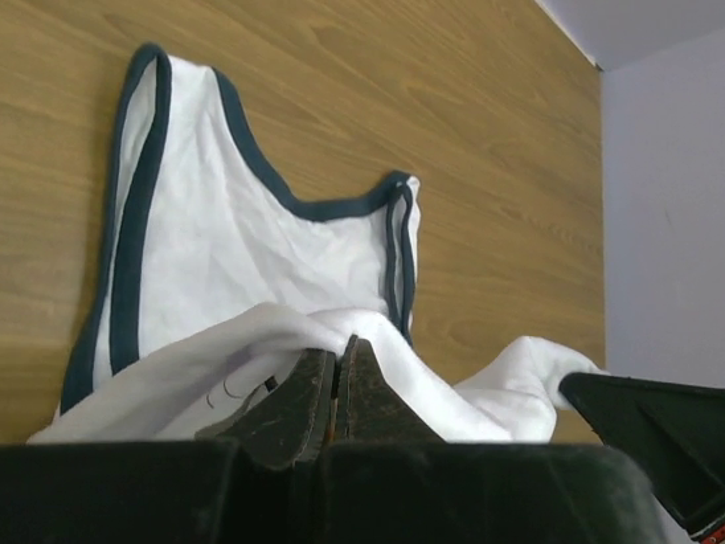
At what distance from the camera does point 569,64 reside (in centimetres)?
73.2

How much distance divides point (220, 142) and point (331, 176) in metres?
0.097

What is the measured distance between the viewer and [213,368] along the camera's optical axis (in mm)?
152

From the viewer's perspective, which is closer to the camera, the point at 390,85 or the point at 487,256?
the point at 390,85

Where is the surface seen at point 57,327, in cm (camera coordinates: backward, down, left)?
(-25.3, 2.7, 15.1)

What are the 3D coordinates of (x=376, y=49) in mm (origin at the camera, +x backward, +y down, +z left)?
(-444, -188, -12)

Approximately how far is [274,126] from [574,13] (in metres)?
0.564

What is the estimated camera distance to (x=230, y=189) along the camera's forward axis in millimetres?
324

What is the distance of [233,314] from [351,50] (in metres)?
0.238

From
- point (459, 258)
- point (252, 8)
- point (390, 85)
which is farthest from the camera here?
point (459, 258)

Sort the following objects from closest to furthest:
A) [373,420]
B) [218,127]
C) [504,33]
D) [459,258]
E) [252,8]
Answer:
1. [373,420]
2. [218,127]
3. [252,8]
4. [459,258]
5. [504,33]

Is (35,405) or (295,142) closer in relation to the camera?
(35,405)

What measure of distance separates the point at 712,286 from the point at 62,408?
74.7cm

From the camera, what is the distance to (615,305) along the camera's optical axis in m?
0.759

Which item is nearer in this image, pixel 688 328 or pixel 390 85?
pixel 390 85

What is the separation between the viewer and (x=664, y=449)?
0.230 metres

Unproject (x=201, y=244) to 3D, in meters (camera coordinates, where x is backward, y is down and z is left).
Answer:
(-0.310, -0.016, 0.096)

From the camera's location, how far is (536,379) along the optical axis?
0.245 m

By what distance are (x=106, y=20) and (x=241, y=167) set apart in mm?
105

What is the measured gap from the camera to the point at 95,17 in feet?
0.930

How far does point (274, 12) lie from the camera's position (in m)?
0.371

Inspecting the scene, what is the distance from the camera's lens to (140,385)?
0.548 ft

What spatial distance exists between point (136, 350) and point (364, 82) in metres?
0.279
